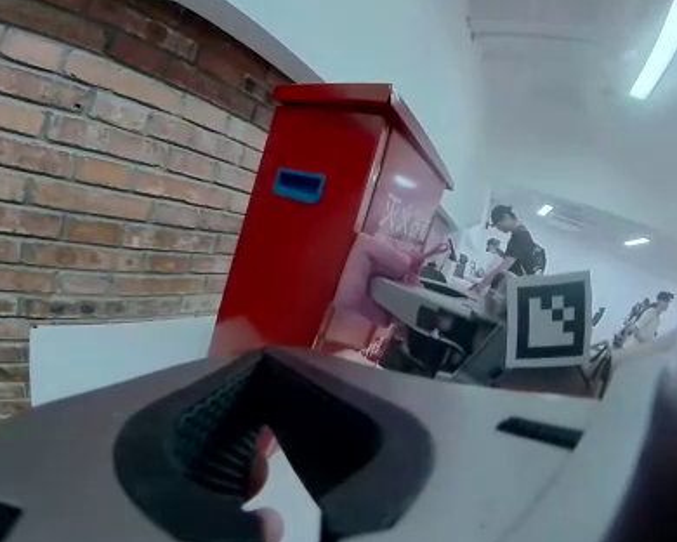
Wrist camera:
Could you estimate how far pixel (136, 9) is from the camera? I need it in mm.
226 mm.

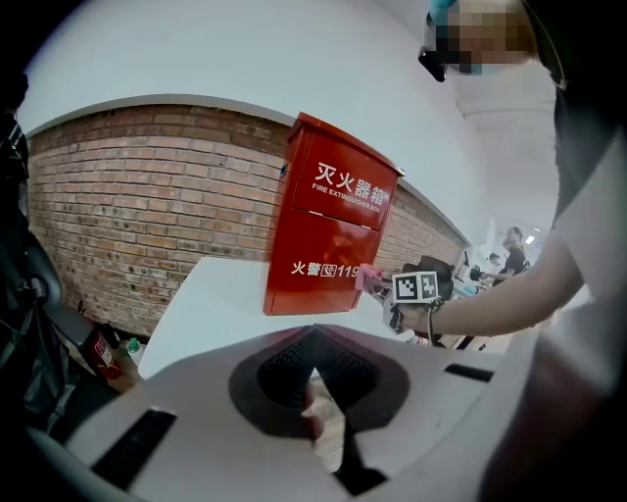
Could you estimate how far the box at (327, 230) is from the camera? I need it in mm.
380 mm.

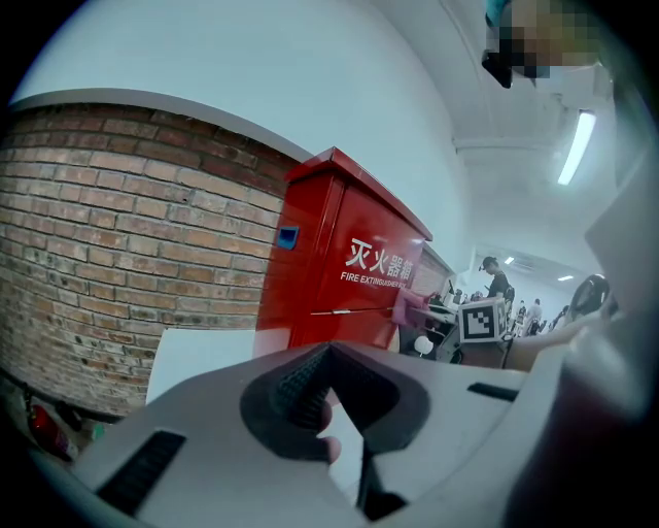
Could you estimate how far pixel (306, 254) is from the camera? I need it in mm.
208 mm.

